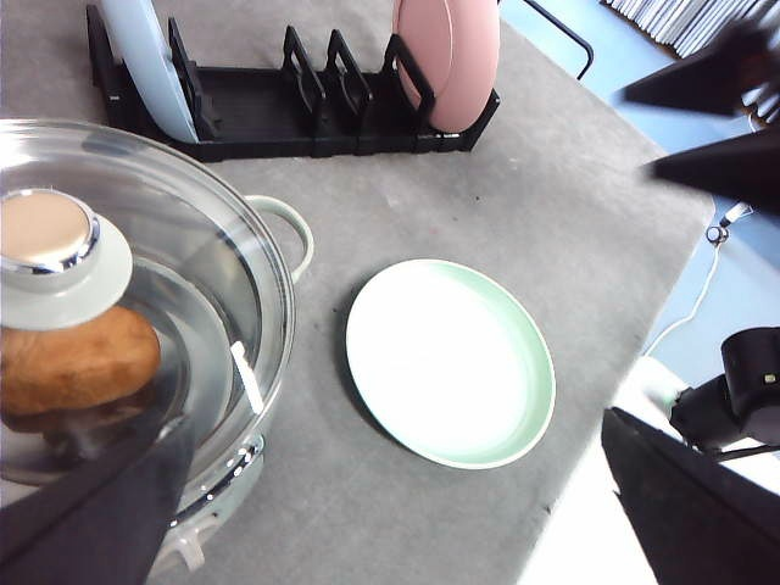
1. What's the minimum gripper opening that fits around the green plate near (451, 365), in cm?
20.6 centimetres
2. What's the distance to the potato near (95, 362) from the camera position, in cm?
31.1 centimetres
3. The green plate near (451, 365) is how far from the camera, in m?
0.520 metres
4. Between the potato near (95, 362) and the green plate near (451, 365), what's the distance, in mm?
302 millimetres
